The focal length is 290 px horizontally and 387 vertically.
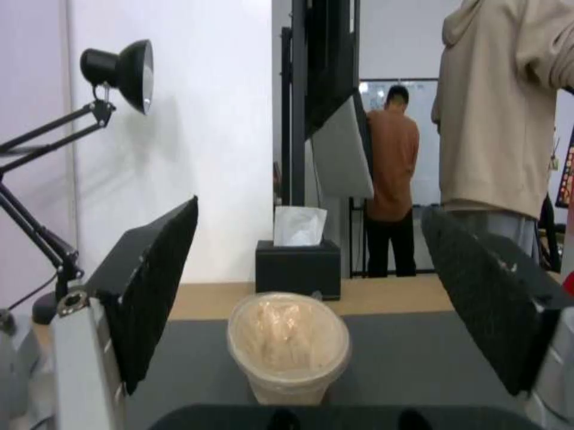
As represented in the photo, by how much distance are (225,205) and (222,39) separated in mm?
347

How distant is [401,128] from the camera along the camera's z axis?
7.286 ft

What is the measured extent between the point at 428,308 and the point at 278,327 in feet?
1.23

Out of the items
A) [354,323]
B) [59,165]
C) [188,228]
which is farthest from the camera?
[59,165]

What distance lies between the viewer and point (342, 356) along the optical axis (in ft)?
1.02

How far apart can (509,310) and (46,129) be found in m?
0.78

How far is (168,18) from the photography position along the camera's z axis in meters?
0.79

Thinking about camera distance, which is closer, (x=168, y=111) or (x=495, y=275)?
(x=495, y=275)

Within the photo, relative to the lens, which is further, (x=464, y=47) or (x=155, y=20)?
(x=464, y=47)

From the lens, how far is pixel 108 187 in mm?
797

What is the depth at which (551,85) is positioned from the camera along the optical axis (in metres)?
0.96

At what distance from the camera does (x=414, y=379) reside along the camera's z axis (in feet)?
1.32

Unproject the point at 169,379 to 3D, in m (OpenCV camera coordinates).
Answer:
(-0.167, 0.174, 0.406)

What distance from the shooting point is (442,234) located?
11.9cm

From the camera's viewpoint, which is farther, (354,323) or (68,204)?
(68,204)

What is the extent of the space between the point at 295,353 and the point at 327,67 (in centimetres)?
65.0

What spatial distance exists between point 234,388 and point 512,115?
1205 mm

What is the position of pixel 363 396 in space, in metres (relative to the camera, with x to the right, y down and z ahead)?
(0.096, 0.175, 0.373)

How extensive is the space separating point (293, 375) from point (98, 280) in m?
0.23

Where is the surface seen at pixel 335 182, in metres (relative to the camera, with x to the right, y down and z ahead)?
(0.345, -0.180, 2.127)

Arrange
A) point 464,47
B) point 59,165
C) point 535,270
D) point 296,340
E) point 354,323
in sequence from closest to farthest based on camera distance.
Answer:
point 535,270 → point 296,340 → point 354,323 → point 59,165 → point 464,47

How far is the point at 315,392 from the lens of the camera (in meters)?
0.31

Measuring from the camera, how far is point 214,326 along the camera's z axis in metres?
0.55
